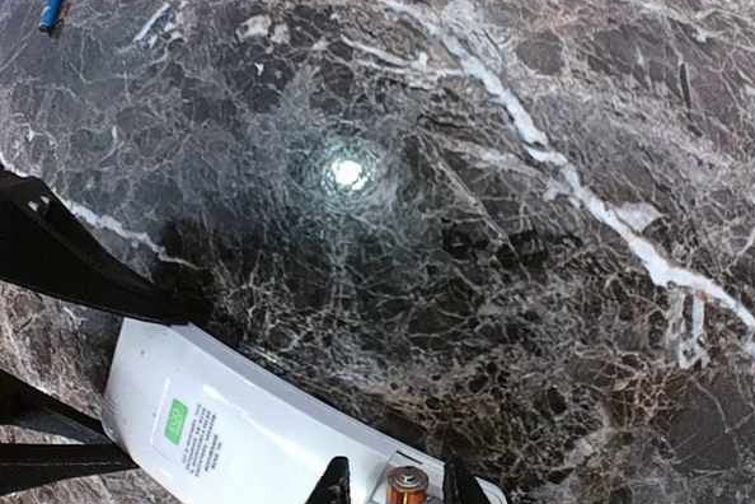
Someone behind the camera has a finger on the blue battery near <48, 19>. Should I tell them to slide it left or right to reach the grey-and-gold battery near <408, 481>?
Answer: Right
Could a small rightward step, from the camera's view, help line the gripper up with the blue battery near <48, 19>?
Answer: No
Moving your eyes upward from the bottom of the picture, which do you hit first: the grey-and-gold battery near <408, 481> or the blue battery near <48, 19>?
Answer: The grey-and-gold battery
